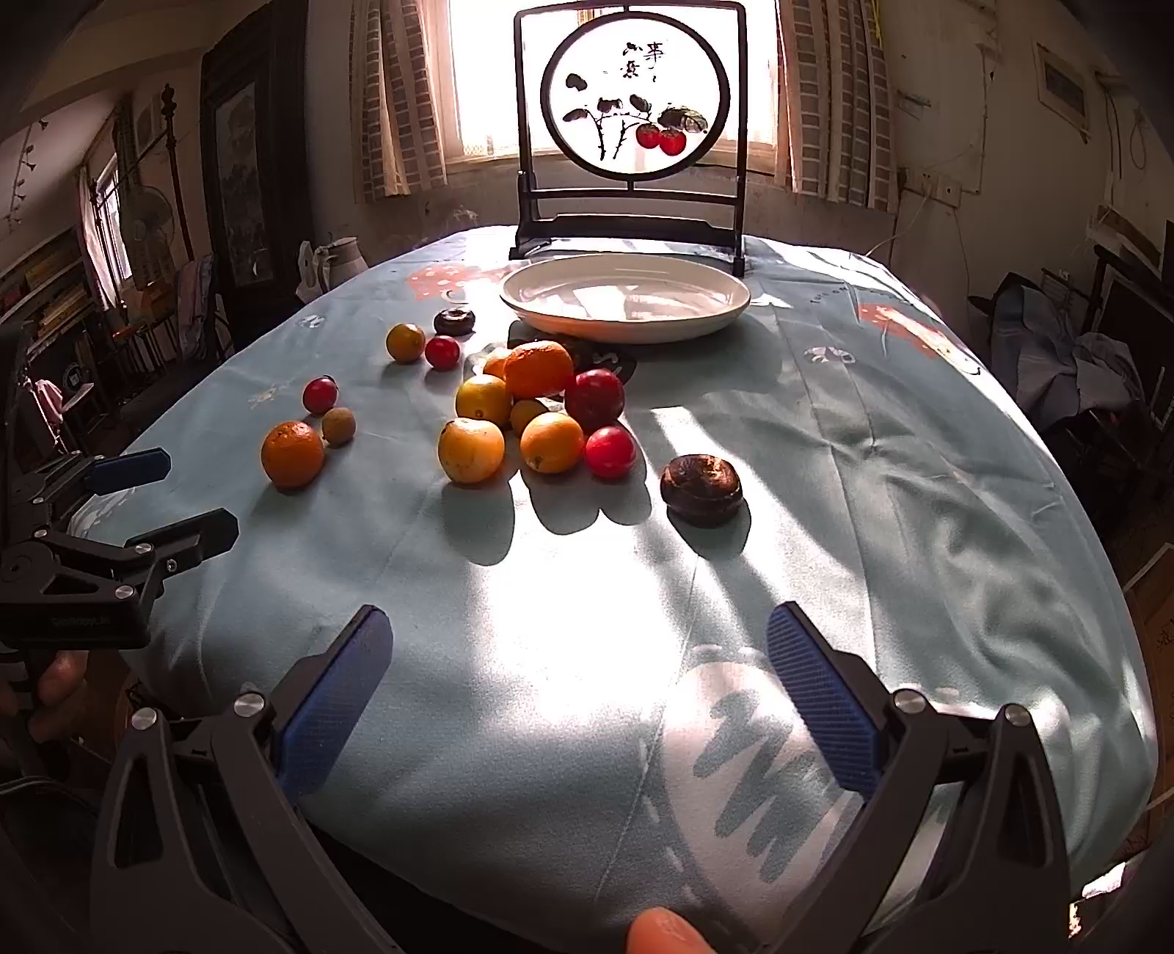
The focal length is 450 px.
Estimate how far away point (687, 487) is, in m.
0.222
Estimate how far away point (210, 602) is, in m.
0.177
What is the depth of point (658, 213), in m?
1.108
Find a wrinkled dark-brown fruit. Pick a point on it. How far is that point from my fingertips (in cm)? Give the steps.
Where the fingertips would meet: pixel (585, 604), depth ≈ 12.9 cm
Wrinkled dark-brown fruit: pixel (700, 481), depth ≈ 22.3 cm
Forward = object depth − fingertip depth = 22.3 − 12.9 = 9.4 cm
Right of the fingertips ≈ 5.9 cm
Down from the fingertips ≈ -3.5 cm
Total distance = √(forward² + right² + down²) = √(9.4² + 5.9² + (-3.5)²) = 11.6 cm
